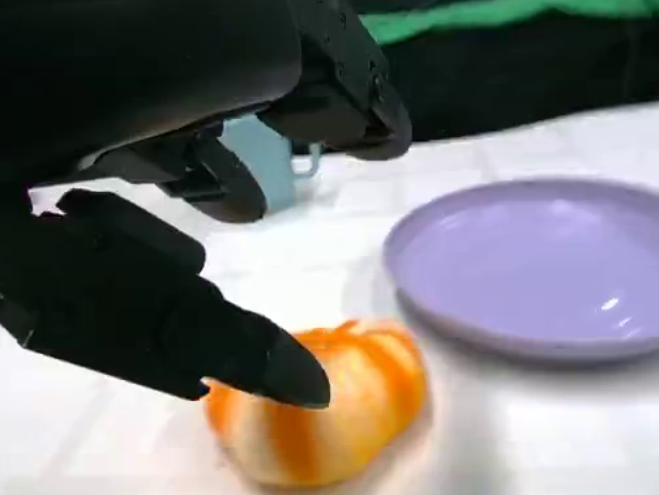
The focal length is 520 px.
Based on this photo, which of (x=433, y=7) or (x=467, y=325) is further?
(x=433, y=7)

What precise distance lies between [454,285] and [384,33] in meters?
0.584

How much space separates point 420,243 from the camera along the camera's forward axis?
1.210 feet

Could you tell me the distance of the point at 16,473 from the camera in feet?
0.844

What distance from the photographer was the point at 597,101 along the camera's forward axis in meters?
0.783

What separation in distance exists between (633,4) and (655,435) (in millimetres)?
738

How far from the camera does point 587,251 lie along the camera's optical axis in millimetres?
338

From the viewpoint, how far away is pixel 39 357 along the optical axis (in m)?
0.339

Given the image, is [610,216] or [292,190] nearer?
[610,216]

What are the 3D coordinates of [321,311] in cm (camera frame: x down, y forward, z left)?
(4.1, 33.4, 0.5)

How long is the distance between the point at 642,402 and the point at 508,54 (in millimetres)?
661

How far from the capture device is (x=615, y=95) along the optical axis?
77.7 cm

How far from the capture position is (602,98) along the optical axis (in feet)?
2.563

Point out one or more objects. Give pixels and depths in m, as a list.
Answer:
- bread (359, 413): 0.211 m

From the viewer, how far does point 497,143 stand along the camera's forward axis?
21.56 inches

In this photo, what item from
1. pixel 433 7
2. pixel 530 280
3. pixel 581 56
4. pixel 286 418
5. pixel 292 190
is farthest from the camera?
pixel 433 7

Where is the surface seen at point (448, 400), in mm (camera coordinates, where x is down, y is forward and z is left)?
(74, 254, -57)

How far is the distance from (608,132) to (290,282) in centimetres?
37.4
